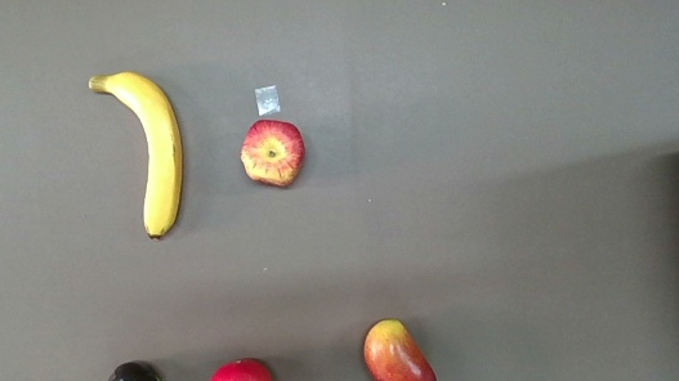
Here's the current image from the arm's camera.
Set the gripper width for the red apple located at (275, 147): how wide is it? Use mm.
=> 63 millimeters
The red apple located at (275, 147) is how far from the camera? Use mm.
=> 515 millimeters
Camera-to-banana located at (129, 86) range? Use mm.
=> 544 millimeters
